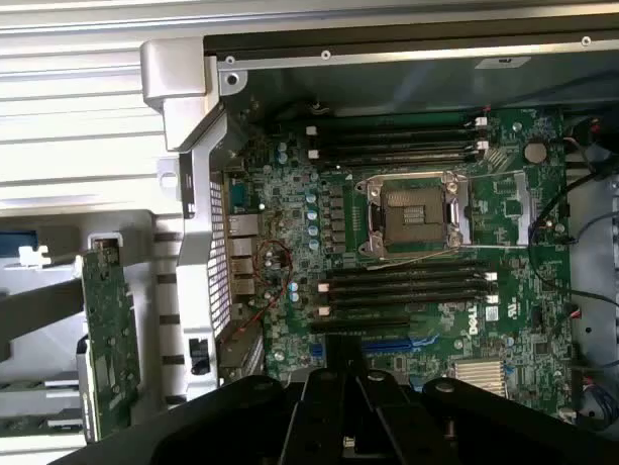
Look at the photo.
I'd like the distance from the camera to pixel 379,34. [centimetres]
20.7 cm
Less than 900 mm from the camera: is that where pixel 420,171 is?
yes
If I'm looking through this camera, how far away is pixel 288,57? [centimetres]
20.9 cm
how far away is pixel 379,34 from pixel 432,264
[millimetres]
217 mm
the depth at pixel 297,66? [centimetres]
21.0 cm
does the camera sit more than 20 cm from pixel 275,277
yes
